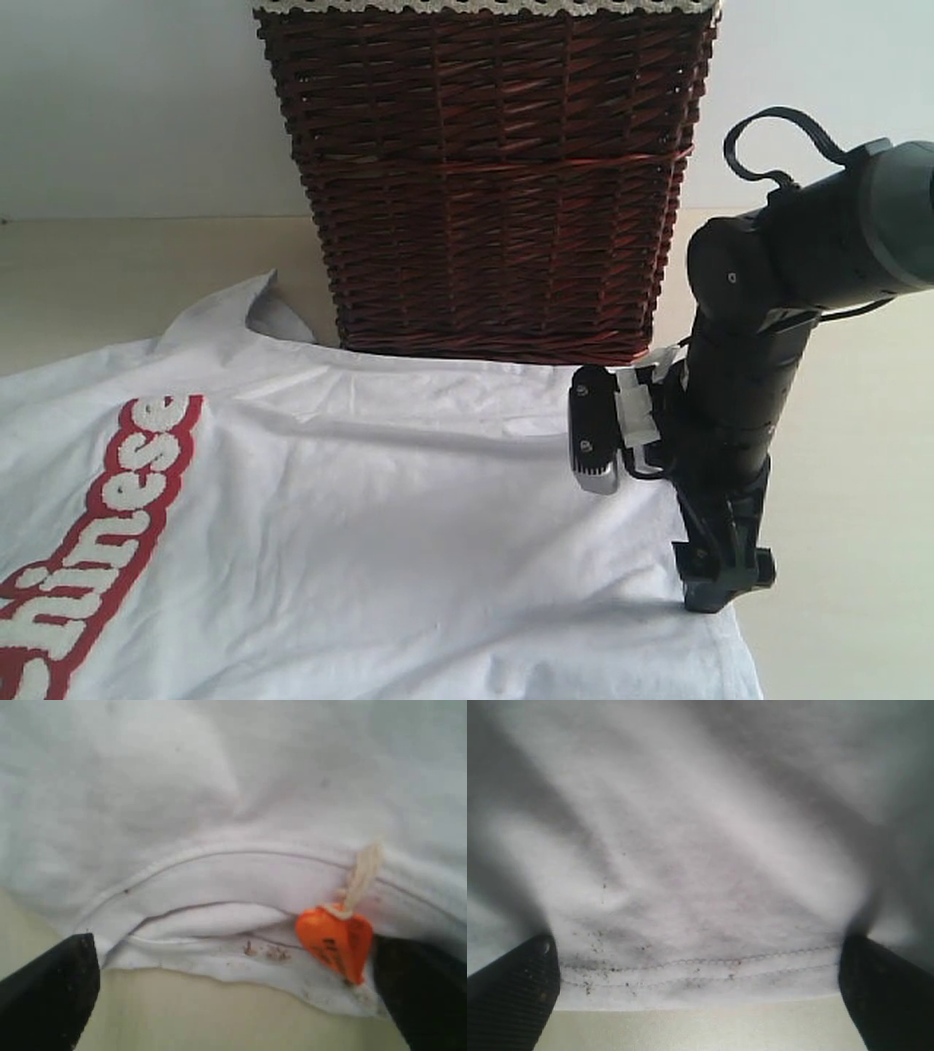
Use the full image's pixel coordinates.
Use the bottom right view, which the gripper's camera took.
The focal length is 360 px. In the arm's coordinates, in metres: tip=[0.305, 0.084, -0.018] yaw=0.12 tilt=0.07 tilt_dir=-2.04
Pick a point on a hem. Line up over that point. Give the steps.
Hem: pixel (700, 967)
Spot straight below the gripper: (704, 957)
Error right in the image ~ 0.000 m
Error up in the image ~ -0.004 m
Image right, in the arm's axes = (cos(yaw), sin(yaw)) = (cos(0.12), sin(0.12)) = (0.993, 0.120)
Image up, in the arm's axes = (-sin(yaw), cos(yaw)) = (-0.120, 0.993)
Move = error right * image right + error up * image up = 0.000 * (0.993, 0.120) + (-0.004) * (-0.120, 0.993) = (0.000, -0.004) m
Target = tip + move = (0.305, 0.084) + (0.000, -0.004) = (0.305, 0.080) m
Distance to move = sqrt(0.000**2 + (-0.004)**2) = 0.004 m
Lined up to begin with (within 0.02 m)? 0.004 < 0.02, so yes
